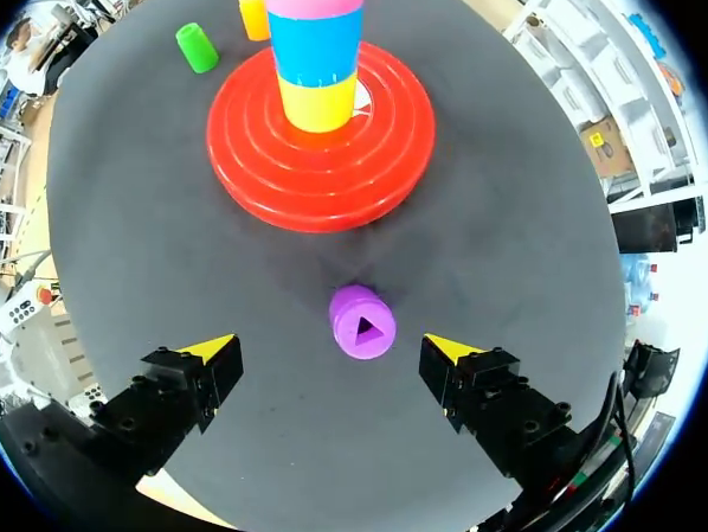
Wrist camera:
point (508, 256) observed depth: 6.9 inches
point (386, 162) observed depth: 5.7 inches
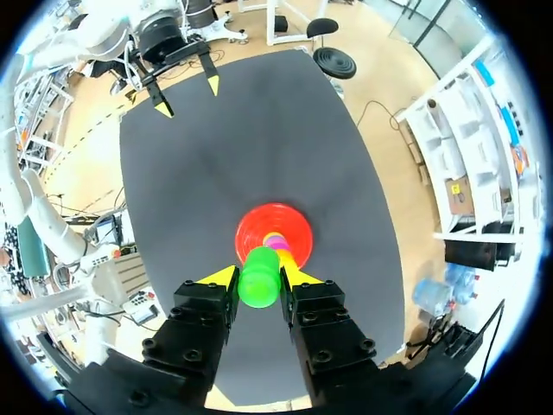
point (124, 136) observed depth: 17.3 inches
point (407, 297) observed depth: 40.8 inches
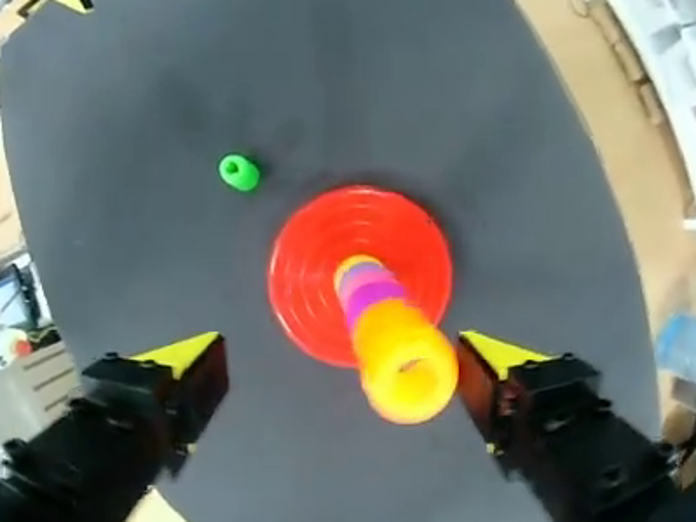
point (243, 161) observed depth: 11.4 inches
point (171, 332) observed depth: 13.9 inches
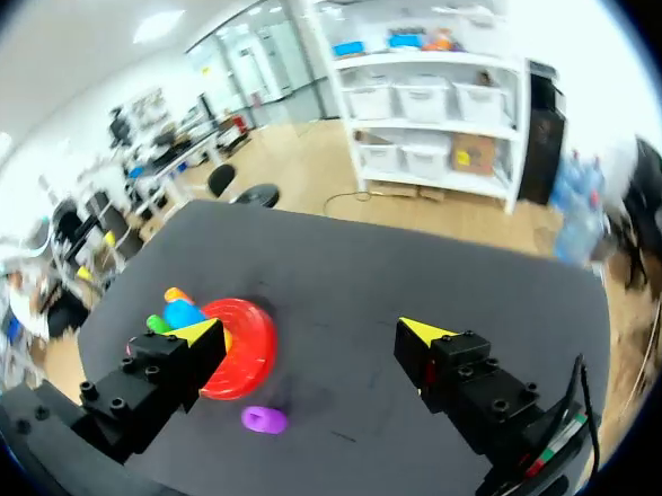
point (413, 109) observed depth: 42.3 inches
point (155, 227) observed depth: 91.5 inches
